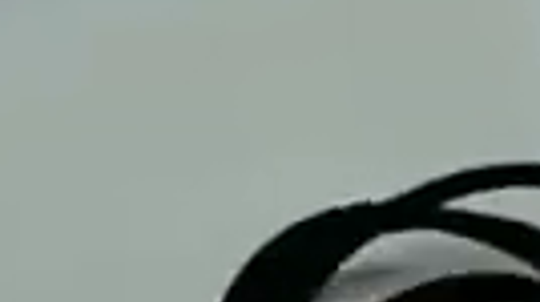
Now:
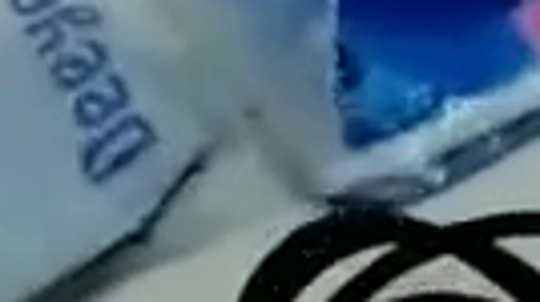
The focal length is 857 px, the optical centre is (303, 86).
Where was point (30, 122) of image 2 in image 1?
out of view
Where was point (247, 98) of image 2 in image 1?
out of view
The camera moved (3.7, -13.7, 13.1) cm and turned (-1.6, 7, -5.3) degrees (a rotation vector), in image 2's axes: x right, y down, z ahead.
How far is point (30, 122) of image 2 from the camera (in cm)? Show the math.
Match in image 1: out of view, so can't triangulate
Depth ~ 17.3 cm
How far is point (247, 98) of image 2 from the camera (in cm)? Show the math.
Match in image 1: out of view, so can't triangulate
Depth ~ 21.3 cm
